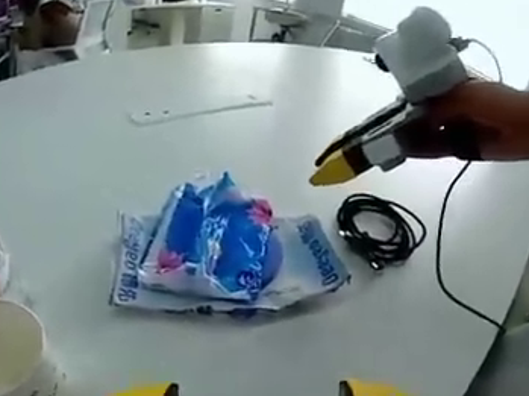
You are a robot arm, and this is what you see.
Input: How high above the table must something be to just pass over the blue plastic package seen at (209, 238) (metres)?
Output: Measured up from the table, the highest point of the blue plastic package seen at (209, 238) is at 0.044 meters.
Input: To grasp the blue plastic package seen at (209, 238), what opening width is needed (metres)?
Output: The blue plastic package seen at (209, 238) measures 0.110 meters across.
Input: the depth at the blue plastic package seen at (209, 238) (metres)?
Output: The blue plastic package seen at (209, 238) appears at a camera distance of 0.281 meters.
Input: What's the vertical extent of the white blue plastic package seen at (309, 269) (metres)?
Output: As it sits, the white blue plastic package seen at (309, 269) is 0.023 meters tall.
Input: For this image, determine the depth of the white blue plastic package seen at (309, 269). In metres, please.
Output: Relative to the camera, the white blue plastic package seen at (309, 269) sits at a depth of 0.299 meters.
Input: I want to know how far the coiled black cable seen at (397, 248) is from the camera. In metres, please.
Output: The camera is separated from the coiled black cable seen at (397, 248) by 0.344 meters.
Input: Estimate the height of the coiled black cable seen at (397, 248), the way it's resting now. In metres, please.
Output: In this pose, the height of the coiled black cable seen at (397, 248) is 0.015 meters.
